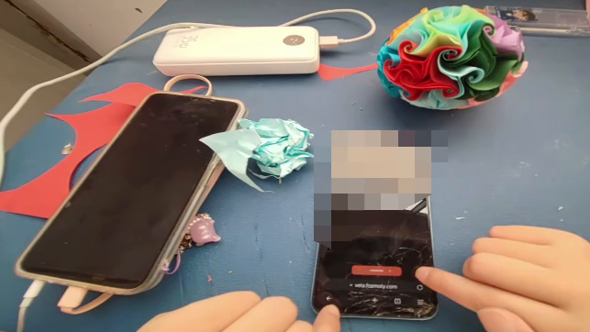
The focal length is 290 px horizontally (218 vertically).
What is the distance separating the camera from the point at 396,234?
0.623ft

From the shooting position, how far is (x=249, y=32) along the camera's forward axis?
0.28 meters

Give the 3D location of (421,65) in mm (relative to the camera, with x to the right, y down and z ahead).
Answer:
(83, -87, 170)

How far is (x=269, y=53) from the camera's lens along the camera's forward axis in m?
0.27

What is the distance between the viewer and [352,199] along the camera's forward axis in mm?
208

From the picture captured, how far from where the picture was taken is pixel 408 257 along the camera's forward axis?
0.18 metres

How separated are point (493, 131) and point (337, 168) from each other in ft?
0.47

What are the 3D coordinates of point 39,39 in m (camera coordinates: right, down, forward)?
(-0.657, -0.454, 0.903)

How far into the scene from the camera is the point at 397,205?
20.0 cm

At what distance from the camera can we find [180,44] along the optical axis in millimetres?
292

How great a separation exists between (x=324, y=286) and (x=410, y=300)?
0.05 m

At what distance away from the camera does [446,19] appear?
0.16 m

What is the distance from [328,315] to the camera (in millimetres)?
159

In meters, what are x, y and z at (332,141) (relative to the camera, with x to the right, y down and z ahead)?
(0.033, -0.027, 0.243)

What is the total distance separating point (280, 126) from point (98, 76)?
0.22 metres
